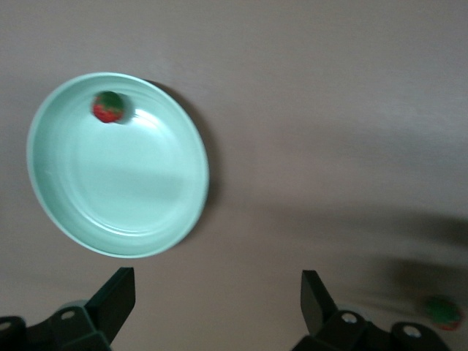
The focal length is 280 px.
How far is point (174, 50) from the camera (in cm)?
28.6
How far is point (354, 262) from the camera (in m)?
0.315
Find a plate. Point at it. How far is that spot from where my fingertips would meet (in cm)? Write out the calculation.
Where the fingertips would meet: pixel (218, 285), depth ≈ 16.4 cm
Plate: pixel (121, 186), depth ≈ 32.0 cm
Forward = object depth - fingertip depth = 32.0 - 16.4 = 15.6 cm
Right of the fingertips ≈ -12.0 cm
Down from the fingertips ≈ -5.4 cm
Distance = sqrt(forward^2 + right^2 + down^2) = sqrt(15.6^2 + (-12.0)^2 + (-5.4)^2) = 20.4 cm
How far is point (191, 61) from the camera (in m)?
0.287
